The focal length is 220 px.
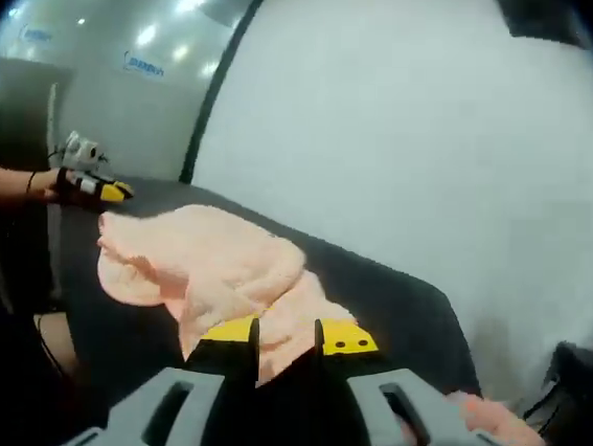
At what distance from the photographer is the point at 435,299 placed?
16.78 inches

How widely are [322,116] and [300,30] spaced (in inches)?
21.62

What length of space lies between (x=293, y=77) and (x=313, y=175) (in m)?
0.457

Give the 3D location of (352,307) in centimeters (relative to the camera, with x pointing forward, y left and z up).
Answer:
(30.4, -8.4, -12.6)

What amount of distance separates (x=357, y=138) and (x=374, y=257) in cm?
39.0

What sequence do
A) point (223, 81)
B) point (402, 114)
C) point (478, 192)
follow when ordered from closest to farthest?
point (478, 192) < point (402, 114) < point (223, 81)

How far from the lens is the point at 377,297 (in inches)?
14.47

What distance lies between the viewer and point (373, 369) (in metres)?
0.064

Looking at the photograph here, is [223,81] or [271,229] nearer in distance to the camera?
[271,229]

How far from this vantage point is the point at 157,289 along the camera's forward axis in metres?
0.192

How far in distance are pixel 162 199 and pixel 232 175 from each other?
1.398 ft

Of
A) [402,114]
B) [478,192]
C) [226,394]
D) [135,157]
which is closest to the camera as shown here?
[226,394]

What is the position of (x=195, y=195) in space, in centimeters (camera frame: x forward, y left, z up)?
(82.9, 41.4, 11.2)

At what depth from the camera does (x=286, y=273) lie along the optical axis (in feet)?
0.836

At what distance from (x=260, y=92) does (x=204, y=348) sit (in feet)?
3.437

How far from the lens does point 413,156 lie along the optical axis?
0.581m

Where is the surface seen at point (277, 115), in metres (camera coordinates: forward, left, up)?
(0.838, 0.077, 0.445)

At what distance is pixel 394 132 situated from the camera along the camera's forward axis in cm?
60.7

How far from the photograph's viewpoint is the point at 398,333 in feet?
0.832

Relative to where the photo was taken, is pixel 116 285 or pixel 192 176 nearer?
pixel 116 285

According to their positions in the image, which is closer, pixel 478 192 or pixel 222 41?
pixel 478 192

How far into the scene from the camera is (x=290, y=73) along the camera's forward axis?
0.804m

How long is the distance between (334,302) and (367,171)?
1.591ft
